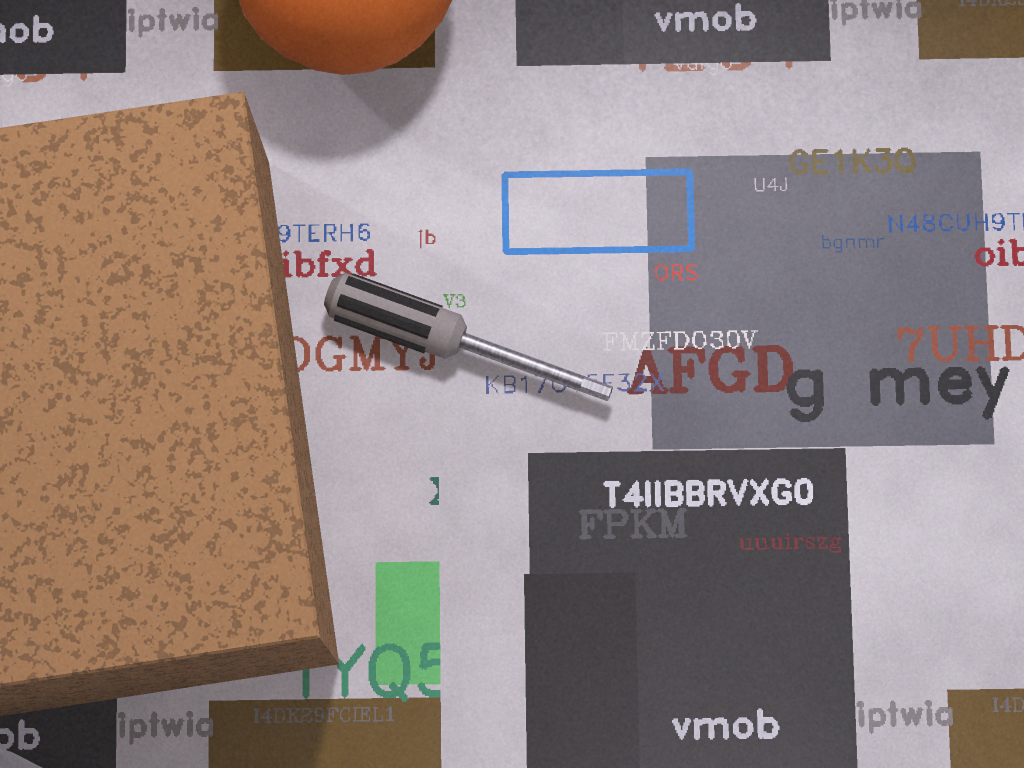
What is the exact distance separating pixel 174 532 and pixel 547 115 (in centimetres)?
20.6

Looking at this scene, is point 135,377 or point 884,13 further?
point 884,13

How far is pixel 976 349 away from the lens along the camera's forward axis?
3.032ft

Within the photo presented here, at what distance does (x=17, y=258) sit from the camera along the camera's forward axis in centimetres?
85.0

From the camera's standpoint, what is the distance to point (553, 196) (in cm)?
93.6

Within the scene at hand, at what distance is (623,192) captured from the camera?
0.936 meters

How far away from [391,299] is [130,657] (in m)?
0.158

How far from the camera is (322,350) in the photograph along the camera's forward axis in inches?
36.49

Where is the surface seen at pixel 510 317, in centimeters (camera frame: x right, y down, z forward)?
(-0.1, -2.2, 92.8)

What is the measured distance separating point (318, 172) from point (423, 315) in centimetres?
6.6

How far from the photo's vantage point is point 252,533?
833 millimetres

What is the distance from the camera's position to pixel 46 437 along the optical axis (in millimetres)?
839

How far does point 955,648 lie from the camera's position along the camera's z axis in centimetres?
90.5

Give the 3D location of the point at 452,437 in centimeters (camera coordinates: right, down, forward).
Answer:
(-2.0, 1.8, 92.0)

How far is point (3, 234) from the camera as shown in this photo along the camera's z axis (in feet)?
2.794

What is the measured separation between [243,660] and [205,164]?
15.2 centimetres

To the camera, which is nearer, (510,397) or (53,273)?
(53,273)

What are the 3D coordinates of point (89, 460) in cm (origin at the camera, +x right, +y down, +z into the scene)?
(-12.7, 2.3, 83.8)

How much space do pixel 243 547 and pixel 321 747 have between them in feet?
0.325

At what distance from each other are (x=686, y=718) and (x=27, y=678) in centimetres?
21.4
